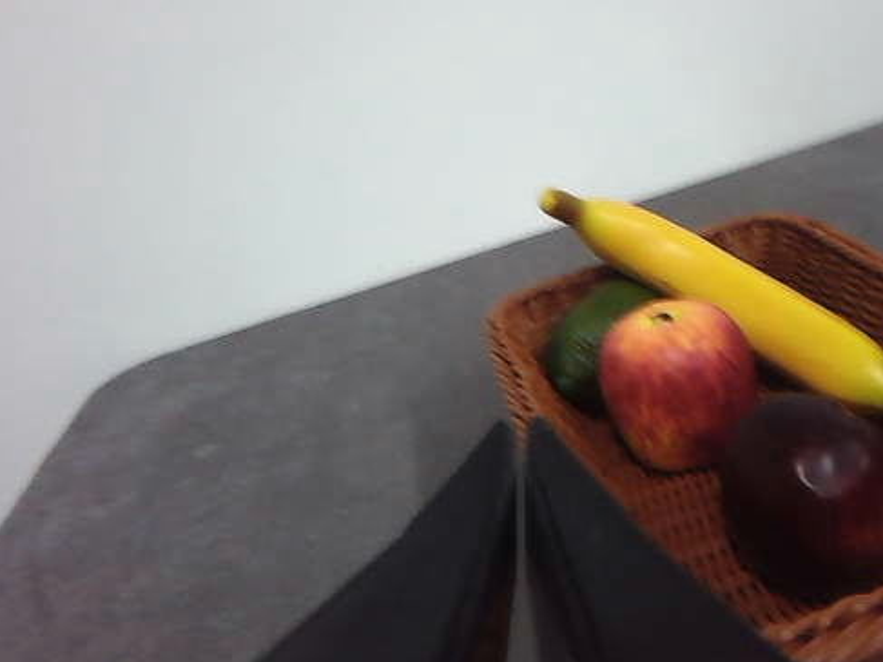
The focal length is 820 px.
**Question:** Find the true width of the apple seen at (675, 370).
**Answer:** 0.07 m

